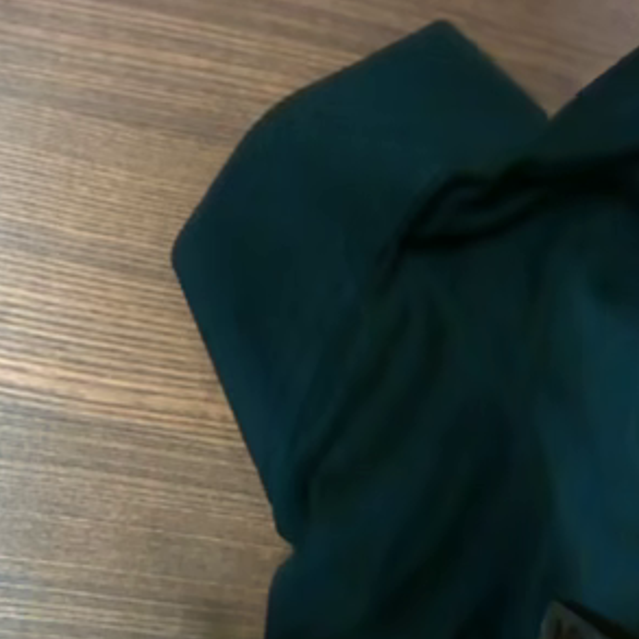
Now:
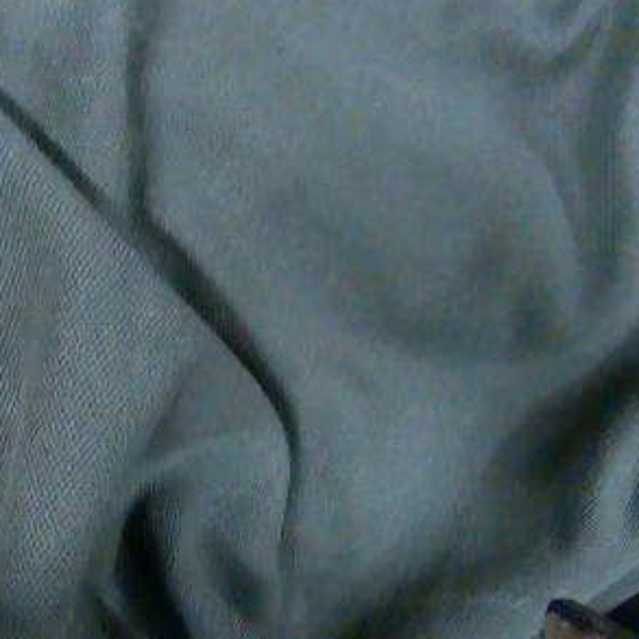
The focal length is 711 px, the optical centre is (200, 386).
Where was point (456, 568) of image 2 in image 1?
out of view
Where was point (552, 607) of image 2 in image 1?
on the gripper
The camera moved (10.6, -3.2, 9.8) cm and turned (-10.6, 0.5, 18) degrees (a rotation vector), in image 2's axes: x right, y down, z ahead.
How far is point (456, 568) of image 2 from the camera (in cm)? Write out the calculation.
Same point in image 1: out of view, so can't triangulate
Depth by eye: about 17.1 cm
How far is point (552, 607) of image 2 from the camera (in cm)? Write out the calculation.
Same point in image 1: it moves with the camera, so can't triangulate
Depth by eye: about 9.2 cm
